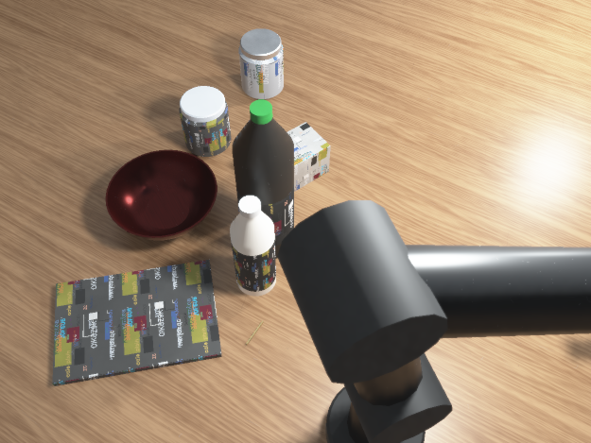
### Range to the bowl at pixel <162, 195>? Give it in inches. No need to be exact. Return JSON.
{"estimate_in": 45}

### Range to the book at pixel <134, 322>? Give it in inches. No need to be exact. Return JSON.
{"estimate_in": 39}

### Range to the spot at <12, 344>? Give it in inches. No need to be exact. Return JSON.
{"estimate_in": 39}

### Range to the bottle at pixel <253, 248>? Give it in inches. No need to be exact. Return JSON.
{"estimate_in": 36}

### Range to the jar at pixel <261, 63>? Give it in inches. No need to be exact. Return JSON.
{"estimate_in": 47}

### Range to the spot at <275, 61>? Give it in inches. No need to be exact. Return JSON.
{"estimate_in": 48}

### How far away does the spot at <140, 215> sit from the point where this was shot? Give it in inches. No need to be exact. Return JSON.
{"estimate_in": 44}

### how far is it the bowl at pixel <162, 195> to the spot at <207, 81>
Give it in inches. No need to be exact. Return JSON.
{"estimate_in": 12}

